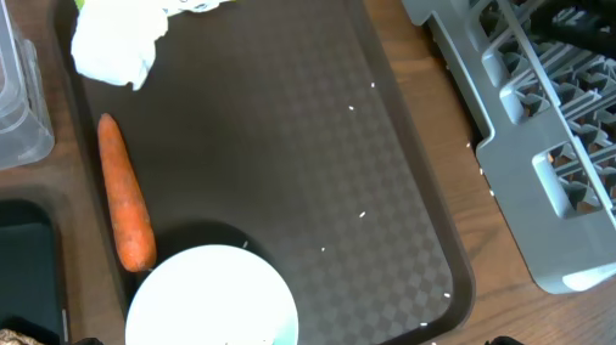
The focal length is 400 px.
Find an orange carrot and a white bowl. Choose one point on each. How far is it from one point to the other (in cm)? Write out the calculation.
Orange carrot: at (127, 209), depth: about 30.5 cm
White bowl: at (213, 331), depth: about 30.9 cm
Difference across the image: about 11.6 cm
Depth difference = 30.9 - 30.5 = 0.4 cm
Straight-line distance = sqrt(difference across the image^2 + depth difference^2) = sqrt(11.6^2 + 0.4^2) = 11.6 cm
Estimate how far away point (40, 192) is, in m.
0.319
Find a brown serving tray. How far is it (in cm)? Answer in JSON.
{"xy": [319, 158], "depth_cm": 37.8}
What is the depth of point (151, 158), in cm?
34.3
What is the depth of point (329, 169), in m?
0.378
